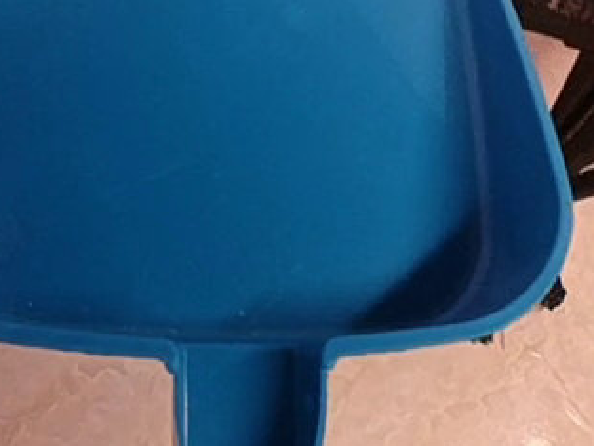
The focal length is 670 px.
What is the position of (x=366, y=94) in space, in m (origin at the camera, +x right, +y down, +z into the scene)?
(0.014, -0.025, 0.131)

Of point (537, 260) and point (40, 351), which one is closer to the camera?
point (537, 260)

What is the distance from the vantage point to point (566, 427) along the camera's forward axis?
34.7 cm

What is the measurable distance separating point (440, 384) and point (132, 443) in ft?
0.528

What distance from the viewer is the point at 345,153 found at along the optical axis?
0.412 feet

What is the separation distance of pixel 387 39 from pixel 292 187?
0.040 metres

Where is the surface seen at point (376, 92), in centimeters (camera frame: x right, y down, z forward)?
(1.6, -2.6, 13.2)

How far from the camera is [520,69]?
0.127 m

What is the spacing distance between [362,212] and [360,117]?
0.76 inches

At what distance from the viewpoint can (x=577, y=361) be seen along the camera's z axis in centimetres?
36.8

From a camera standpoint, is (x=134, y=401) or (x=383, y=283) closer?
(x=383, y=283)

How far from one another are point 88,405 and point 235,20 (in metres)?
0.234

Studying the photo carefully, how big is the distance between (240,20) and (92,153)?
4.1cm

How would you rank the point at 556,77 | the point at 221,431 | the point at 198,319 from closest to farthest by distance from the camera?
the point at 221,431
the point at 198,319
the point at 556,77

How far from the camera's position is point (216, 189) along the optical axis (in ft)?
0.385

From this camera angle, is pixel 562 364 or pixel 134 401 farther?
pixel 562 364

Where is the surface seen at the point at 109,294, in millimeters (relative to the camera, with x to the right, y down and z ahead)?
(-31, 12, 107)

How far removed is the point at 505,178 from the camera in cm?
12.6

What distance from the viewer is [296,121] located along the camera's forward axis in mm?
125

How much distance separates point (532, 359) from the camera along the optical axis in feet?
1.191

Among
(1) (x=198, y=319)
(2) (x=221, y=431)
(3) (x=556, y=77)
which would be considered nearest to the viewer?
(2) (x=221, y=431)

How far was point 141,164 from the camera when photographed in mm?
115
